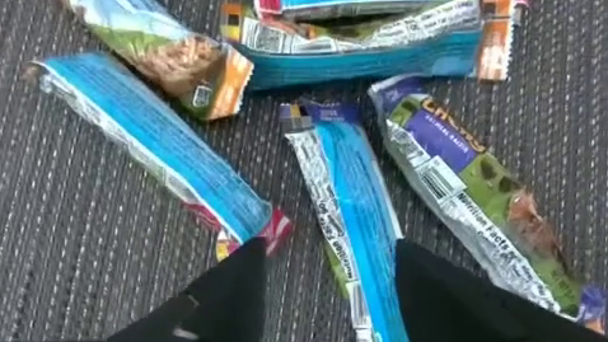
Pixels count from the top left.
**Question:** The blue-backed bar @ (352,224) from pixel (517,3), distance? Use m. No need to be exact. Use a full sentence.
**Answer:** The actual distance between the blue-backed bar @ (352,224) and pixel (517,3) is close to 0.13 metres.

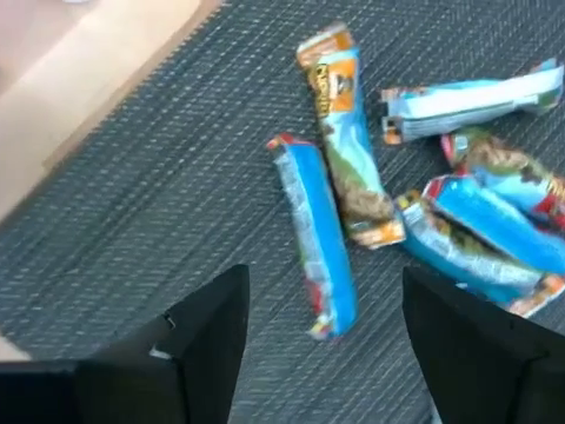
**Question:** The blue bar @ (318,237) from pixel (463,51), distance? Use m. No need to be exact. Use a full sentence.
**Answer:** The actual distance between the blue bar @ (318,237) and pixel (463,51) is close to 0.17 metres.

